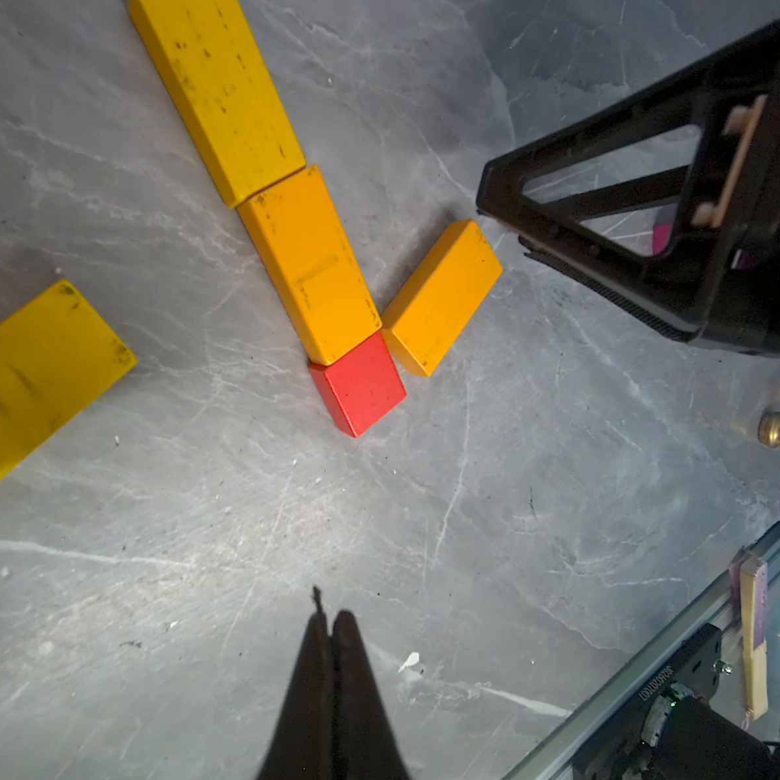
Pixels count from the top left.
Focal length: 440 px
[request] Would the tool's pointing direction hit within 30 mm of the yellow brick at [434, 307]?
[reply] No.
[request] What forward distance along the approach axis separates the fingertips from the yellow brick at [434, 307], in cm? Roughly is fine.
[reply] Around 12 cm to go.
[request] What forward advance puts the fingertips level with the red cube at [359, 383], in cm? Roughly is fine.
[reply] 9 cm in the pointing direction.
